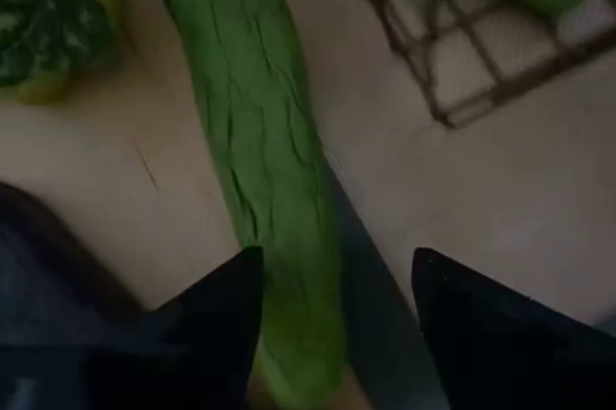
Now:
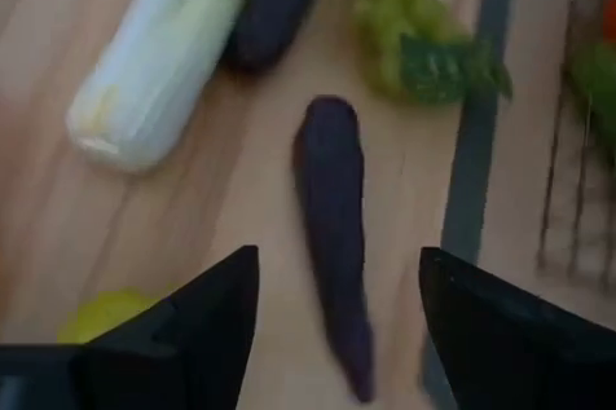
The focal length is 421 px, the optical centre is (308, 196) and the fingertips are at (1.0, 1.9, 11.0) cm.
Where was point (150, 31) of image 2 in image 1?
out of view
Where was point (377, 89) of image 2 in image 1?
[47, 100]
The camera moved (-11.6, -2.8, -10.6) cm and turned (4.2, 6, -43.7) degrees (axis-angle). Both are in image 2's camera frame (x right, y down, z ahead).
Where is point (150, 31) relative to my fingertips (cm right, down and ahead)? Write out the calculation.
Match in image 1: out of view, so can't triangulate
Depth ≈ 20.3 cm
Right of the camera = (x - centre x) × depth / focal length = (150 - 308) × 20.3 / 421 = -7.6 cm
Down from the camera = (y - centre y) × depth / focal length = (31 - 196) × 20.3 / 421 = -8.0 cm
Offset = (right, down, depth) - fingertips = (-7.6, -8.0, 20.3) - (1.0, 1.9, 11.0) = (-8.6, -9.9, 9.3) cm
If I closed now, would that point be between the fingertips? no
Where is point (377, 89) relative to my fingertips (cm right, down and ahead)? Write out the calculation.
Match in image 1: (47, 100)
Lens distortion: small
With the camera's turn undone = (47, 100) rotated by (-4.2, -6, 43.7) degrees = (131, -48)
Disparity in x = 131 - 377 = -246 px
Pixels from centre = 131 - 308 = -177 px
Depth = (focal length × move right - pixels from centre × move ahead) / disparity = (421 × (-11.6) - (-177) × (-10.6)) / (-246) = (-4883.6 - 1876.2) / (-246) = -6759.8 / (-246) = 27.5 cm
Right of the camera = (x - centre x) × depth / focal length = (377 - 308) × 27.5 / 421 = 4.5 cm
Down from the camera = (y - centre y) × depth / focal length = (89 - 196) × 27.5 / 421 = -7.0 cm
Offset = (right, down, depth) - fingertips = (4.5, -7.0, 27.5) - (1.0, 1.9, 11.0) = (3.5, -8.9, 16.5) cm
If I closed now, would that point be between the fingertips? no
